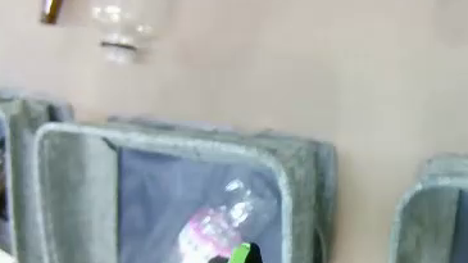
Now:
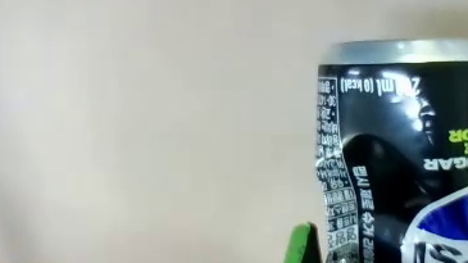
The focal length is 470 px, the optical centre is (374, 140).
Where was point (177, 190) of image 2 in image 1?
[289, 9]
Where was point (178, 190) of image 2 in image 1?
[290, 9]
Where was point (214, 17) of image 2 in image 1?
out of view
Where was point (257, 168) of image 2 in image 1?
out of view
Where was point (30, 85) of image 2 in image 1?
out of view
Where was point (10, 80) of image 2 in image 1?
out of view
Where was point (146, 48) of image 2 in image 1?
out of view
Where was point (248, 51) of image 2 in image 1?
out of view
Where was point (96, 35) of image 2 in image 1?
out of view
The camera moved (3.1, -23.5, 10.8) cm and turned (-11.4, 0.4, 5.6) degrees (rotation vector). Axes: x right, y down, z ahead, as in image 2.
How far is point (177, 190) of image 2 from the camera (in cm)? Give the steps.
Same point in image 1: (289, 9)
Lens distortion: too large to triangulate
Estimated depth ≈ 29.6 cm
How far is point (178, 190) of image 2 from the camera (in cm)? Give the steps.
Same point in image 1: (290, 9)
Lens distortion: too large to triangulate
Estimated depth ≈ 29.6 cm
